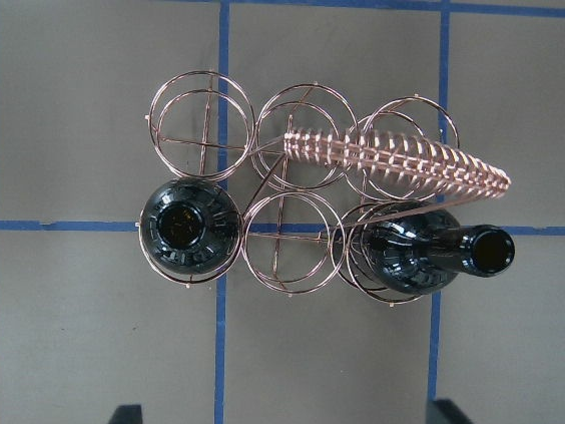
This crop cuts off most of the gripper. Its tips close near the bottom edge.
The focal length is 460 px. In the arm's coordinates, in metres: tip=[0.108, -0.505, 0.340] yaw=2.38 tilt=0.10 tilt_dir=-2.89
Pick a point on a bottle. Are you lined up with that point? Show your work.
Bottle: pixel (417, 253)
Where the gripper would land: (242, 291)
Gap right in the picture ≈ 0.114 m
Gap up in the picture ≈ 0.047 m
Picture right, in the arm's axes = (cos(yaw), sin(yaw)) = (cos(2.38), sin(2.38)) = (-0.724, 0.690)
Picture up, in the arm's axes = (-sin(yaw), cos(yaw)) = (-0.690, -0.724)
Move = gap right × picture right + gap up × picture up = 0.114 × (-0.724, 0.690) + 0.047 × (-0.690, -0.724) = (-0.115, 0.045) m
Target = tip + move = (0.108, -0.505) + (-0.115, 0.045) = (-0.007, -0.460) m
Distance to move = √((-0.115)² + 0.045²) = 0.123 m
Lined up (within 0.02 m)? 0.123 ≥ 0.02, so no
